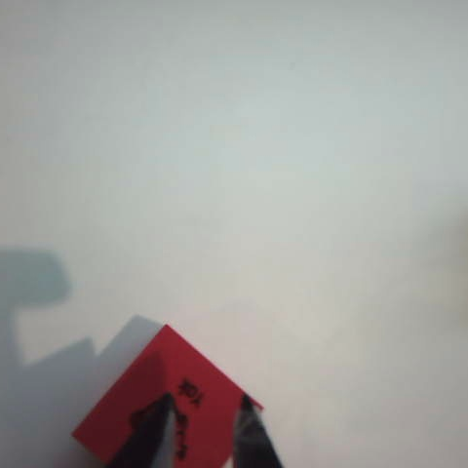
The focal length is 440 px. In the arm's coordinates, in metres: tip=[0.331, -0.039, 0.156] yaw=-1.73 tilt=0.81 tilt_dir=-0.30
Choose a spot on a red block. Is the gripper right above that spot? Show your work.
Red block: pixel (161, 365)
Where the gripper would land: (194, 394)
Offset right in the image ≈ -0.013 m
Offset up in the image ≈ 0.010 m
Image right, in the arm's axes = (cos(yaw), sin(yaw)) = (cos(-1.73), sin(-1.73)) = (-0.159, -0.987)
Image up, in the arm's axes = (-sin(yaw), cos(yaw)) = (0.987, -0.159)
Move = offset right · image right + offset up · image up = -0.013 · (-0.159, -0.987) + 0.010 · (0.987, -0.159) = (0.012, 0.011) m
Goal = tip + move = (0.331, -0.039) + (0.012, 0.011) = (0.343, -0.028) m
Length of the move = √(0.012² + 0.011²) = 0.016 m
Lined up (within 0.02 m)? 0.016 < 0.02, so yes
